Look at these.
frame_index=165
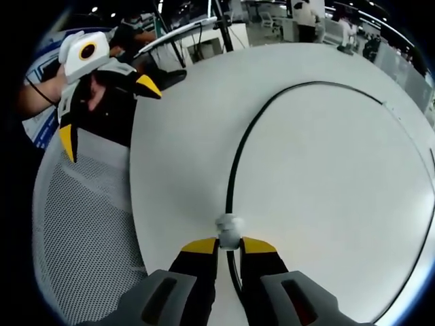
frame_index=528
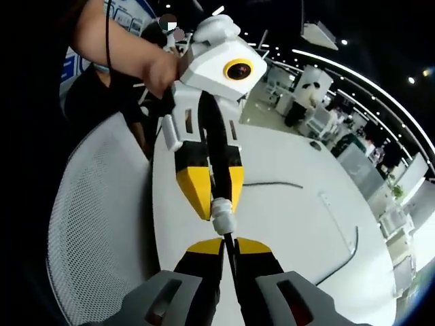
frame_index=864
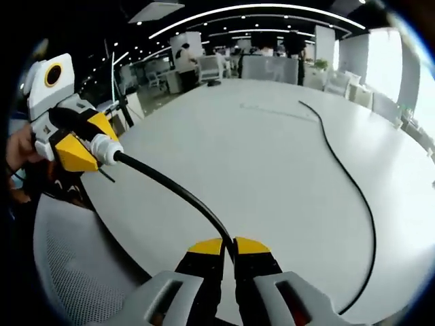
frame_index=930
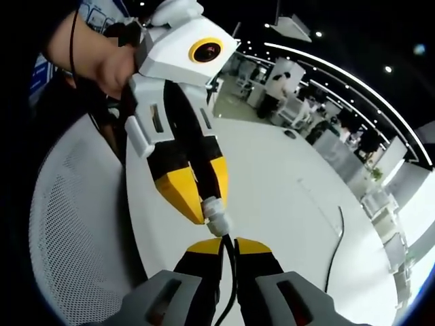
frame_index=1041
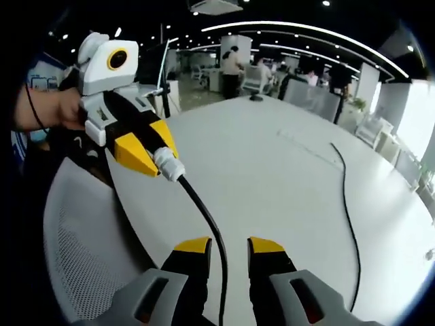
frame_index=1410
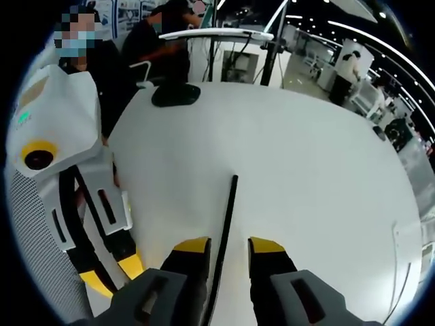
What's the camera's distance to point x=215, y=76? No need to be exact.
1371 millimetres
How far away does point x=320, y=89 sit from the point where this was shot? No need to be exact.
2565 millimetres
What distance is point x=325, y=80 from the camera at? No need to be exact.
2359 millimetres
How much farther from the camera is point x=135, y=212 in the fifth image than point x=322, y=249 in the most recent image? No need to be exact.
136 millimetres
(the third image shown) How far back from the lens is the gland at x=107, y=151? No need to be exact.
77 millimetres
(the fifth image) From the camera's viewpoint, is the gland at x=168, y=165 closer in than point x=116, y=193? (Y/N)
Y
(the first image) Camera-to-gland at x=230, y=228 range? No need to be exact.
112 millimetres
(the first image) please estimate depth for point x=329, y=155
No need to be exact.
146 millimetres
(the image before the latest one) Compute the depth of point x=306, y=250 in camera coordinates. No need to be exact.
216 millimetres
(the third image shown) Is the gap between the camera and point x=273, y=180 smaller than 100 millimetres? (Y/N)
N
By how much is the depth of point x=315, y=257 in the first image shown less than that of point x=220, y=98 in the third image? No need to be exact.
536 millimetres
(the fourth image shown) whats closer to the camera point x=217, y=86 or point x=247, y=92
point x=217, y=86
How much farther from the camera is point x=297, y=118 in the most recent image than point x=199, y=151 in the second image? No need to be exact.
152 millimetres
